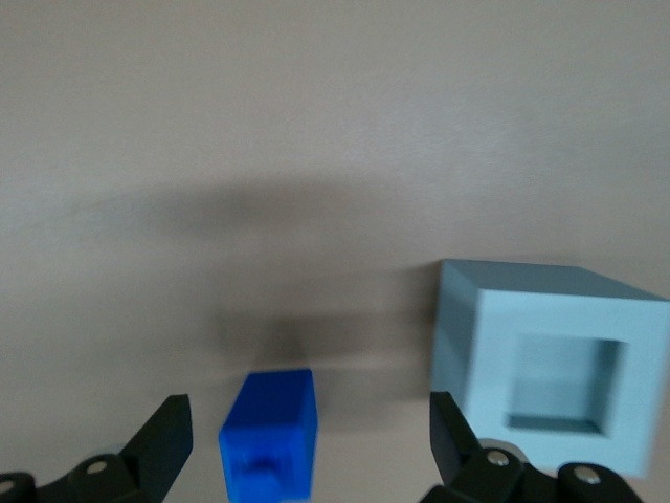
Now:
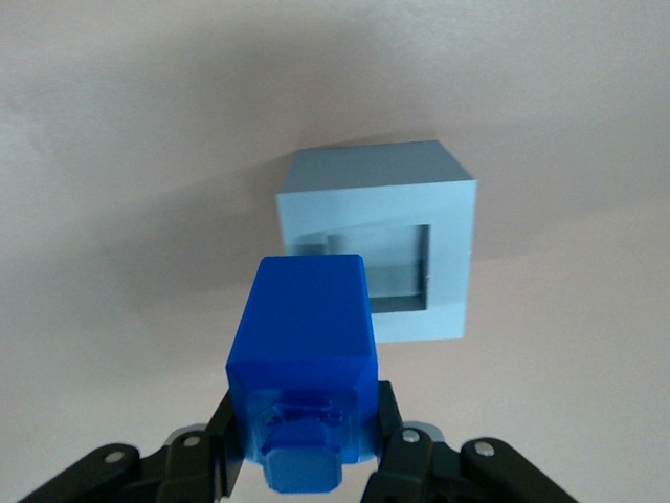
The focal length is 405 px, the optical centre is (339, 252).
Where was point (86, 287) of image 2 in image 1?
[179, 375]
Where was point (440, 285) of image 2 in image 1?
[621, 410]
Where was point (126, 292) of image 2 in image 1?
[220, 386]
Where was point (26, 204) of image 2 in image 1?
[152, 278]
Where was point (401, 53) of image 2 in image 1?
[549, 187]
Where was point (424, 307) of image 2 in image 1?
[599, 434]
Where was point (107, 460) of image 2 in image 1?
on the gripper
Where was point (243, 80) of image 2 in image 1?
[403, 190]
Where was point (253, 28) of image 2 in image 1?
[423, 150]
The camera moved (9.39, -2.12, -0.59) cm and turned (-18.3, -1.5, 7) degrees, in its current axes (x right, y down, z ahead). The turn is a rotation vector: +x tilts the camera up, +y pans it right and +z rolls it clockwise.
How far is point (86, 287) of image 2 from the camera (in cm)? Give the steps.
Same point in image 1: (179, 375)
Lens distortion: small
Without the rotation = (179, 375) rotated by (18.3, 1.5, -7) degrees = (206, 259)
Shift in x = 206 - 86 = 120 px
Pixels from centre = 206 - 339 = -133 px
Depth = (focal length * move right - pixels from centre * move ahead) / shift = (405 * 9.39 - (-133) * (-0.59)) / 120 = (3802.95 - 78.47) / 120 = 3724.48 / 120 = 31.0 cm
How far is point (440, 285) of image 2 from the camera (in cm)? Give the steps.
Same point in image 1: (621, 410)
Lens distortion: small
Without the rotation = (621, 410) rotated by (18.3, 1.5, -7) degrees = (630, 241)
Shift in x = 630 - 440 = 190 px
Pixels from centre = 630 - 339 = 291 px
Depth = (focal length * move right - pixels from centre * move ahead) / shift = (405 * 9.39 - 291 * (-0.59)) / 190 = (3802.95 - (-171.69)) / 190 = 3974.64 / 190 = 20.9 cm
